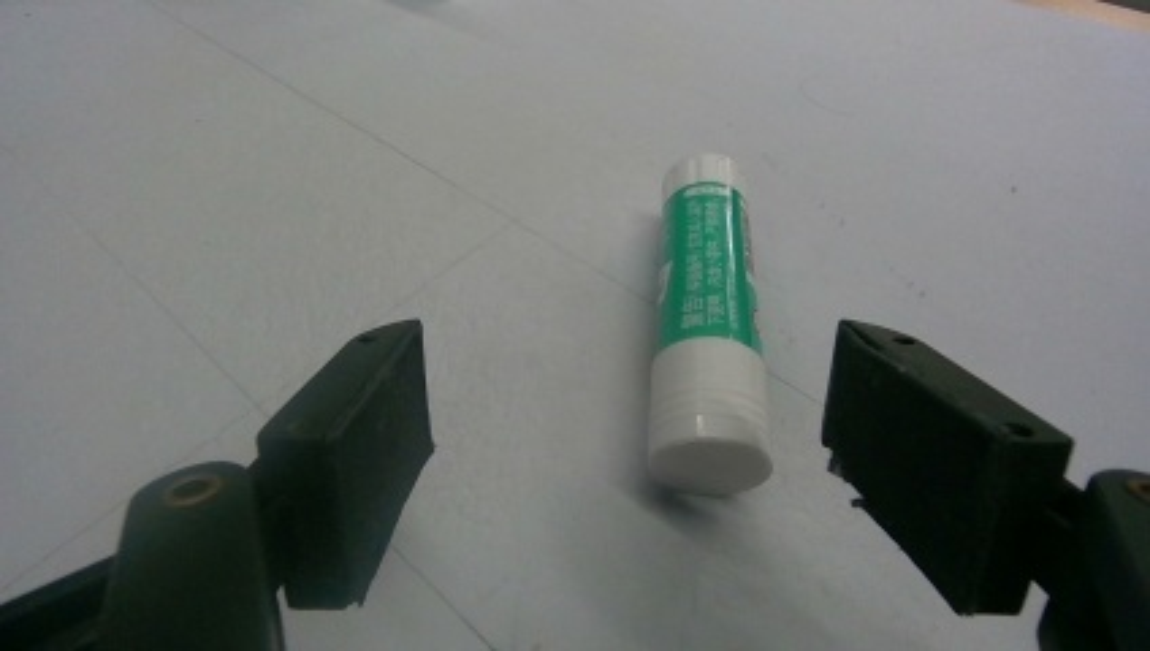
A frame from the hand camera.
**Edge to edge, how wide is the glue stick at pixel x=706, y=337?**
About 0.9 inches

